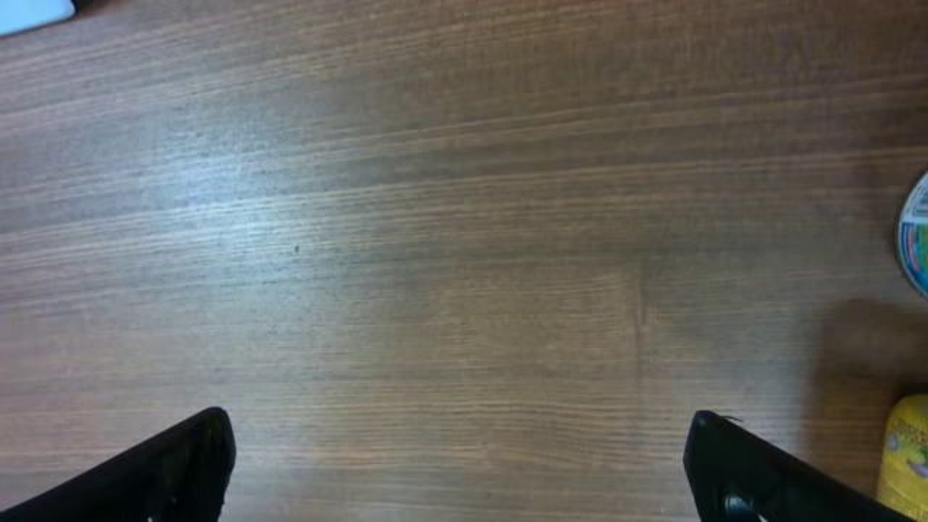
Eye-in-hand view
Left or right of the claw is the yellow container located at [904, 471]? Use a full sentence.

With respect to the fingers, the yellow container located at [904, 471] is located on the right.

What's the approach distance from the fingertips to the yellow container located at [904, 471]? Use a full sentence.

Projected onto the approach axis, the distance from the fingertips to the yellow container located at [904, 471] comes to 0.060 meters.

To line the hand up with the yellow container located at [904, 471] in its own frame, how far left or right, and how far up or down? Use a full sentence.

To line the gripper up with the yellow container located at [904, 471] in its own frame, it should move 0.172 meters right and 0.079 meters down.

